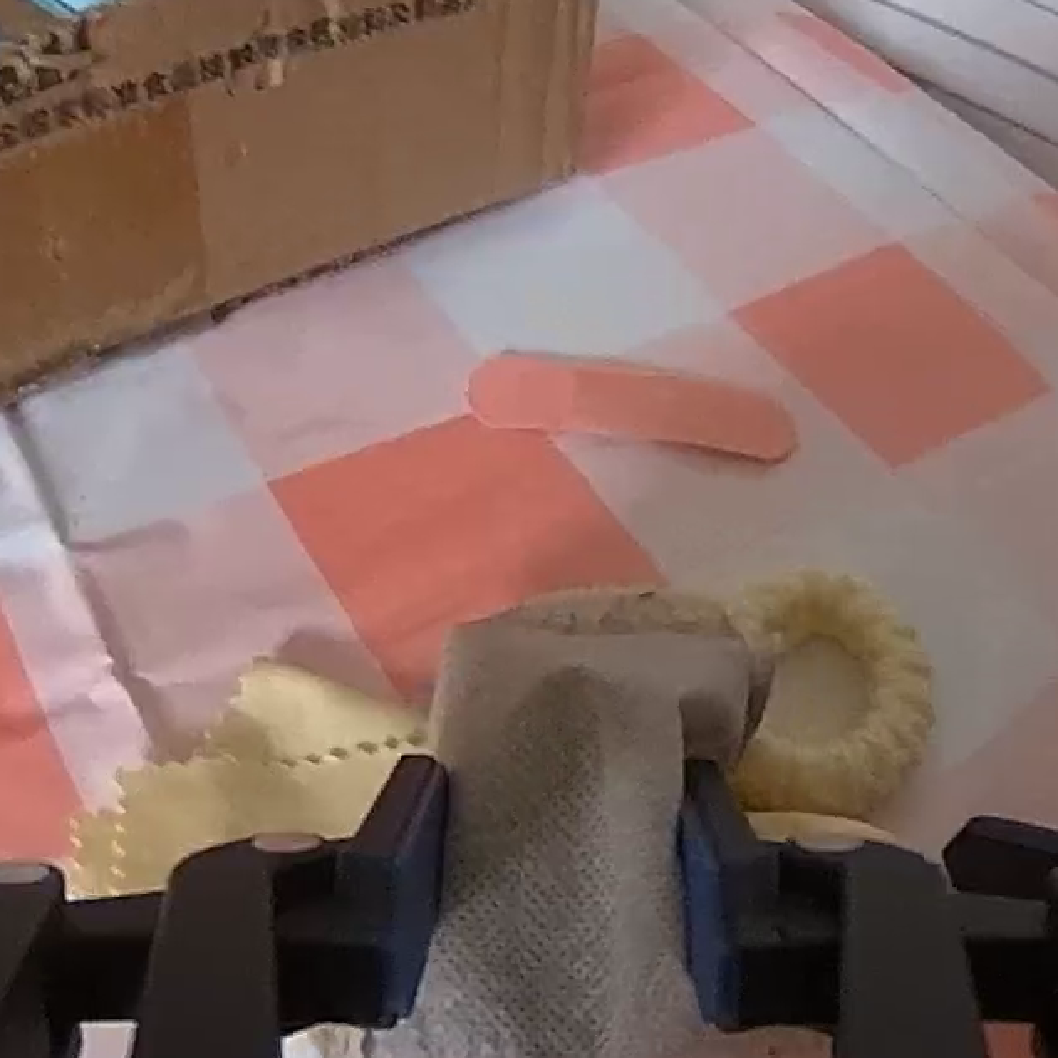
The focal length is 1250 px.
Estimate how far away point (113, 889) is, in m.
0.17
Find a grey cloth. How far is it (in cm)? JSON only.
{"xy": [560, 788], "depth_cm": 13.6}
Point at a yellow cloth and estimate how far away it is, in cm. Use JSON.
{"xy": [257, 773], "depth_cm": 18.8}
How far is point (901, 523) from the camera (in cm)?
24.4
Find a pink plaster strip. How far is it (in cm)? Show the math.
Pixel: (626, 404)
Endpoints: (469, 384), (795, 426)
Apparent size = √((795 - 469)² + (426 - 384)²) = 329 px
Physical size ≈ 6.9 cm
Depth = focal length · physical size / apparent size = 1250 · 6.9 / 329 = 26.2 cm
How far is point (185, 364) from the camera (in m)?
0.25
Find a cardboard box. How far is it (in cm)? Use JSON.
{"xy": [41, 237], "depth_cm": 21.4}
